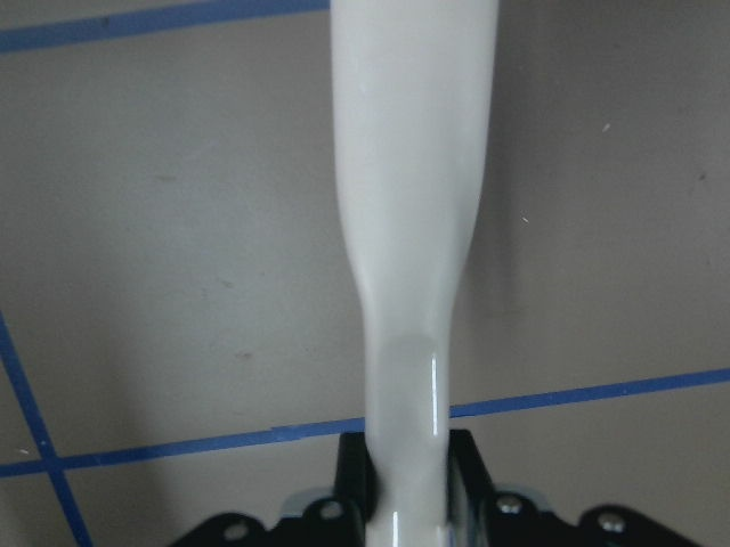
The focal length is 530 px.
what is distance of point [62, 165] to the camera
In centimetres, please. About 26.0 centimetres from the camera.
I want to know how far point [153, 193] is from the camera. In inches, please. It's roughly 10.5 inches from the lens.
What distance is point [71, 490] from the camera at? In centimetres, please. Approximately 33.0 centimetres.
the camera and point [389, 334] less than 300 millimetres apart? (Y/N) Y
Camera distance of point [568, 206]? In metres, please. That's 0.283 metres.
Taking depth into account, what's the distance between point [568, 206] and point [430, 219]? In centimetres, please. Around 17.1 centimetres.
